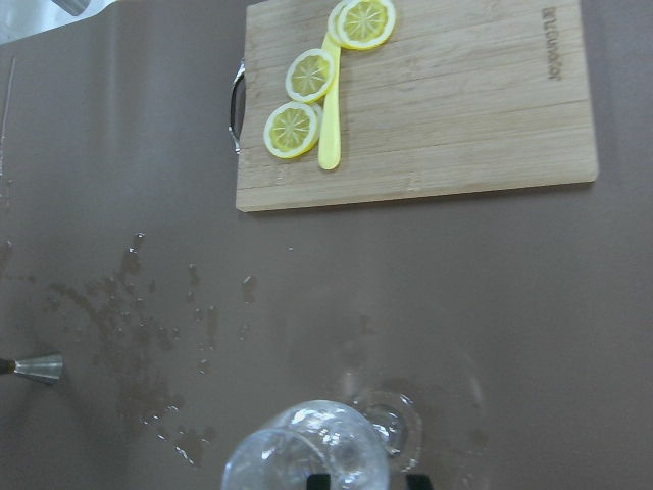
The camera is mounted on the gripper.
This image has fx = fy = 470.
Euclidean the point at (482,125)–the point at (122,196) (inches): 16.4
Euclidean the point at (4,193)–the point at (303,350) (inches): 20.0
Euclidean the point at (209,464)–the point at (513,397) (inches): 11.4
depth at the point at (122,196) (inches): 22.5
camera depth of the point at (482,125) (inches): 16.1
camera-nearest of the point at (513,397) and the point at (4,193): point at (513,397)
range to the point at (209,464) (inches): 18.0
